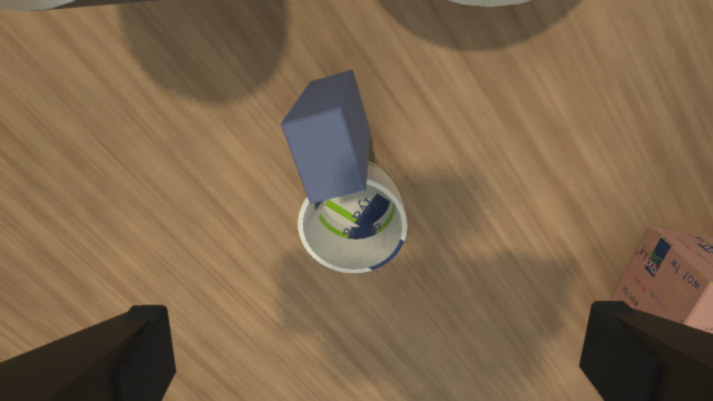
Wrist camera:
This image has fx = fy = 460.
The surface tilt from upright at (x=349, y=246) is 8°.
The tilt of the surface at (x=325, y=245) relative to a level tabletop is 85°.
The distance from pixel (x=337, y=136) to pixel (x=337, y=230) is 96 mm.
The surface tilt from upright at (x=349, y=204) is 90°.
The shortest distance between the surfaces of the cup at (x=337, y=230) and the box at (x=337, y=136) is 6 mm.
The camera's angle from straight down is 26°.
